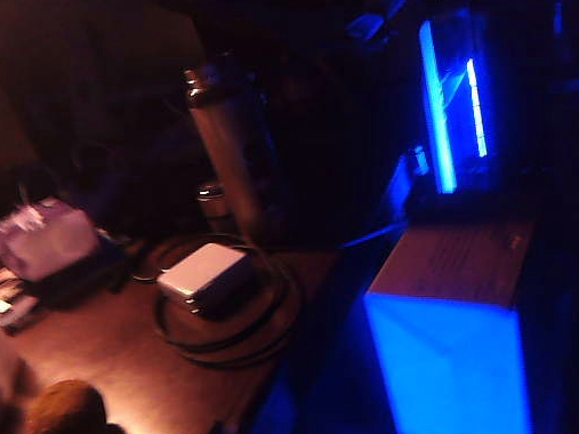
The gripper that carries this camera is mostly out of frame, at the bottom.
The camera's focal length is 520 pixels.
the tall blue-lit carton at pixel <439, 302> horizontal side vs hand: right
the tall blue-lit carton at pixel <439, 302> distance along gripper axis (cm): 24.7
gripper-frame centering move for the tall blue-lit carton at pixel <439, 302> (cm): 12.6 to the right and 17.1 down
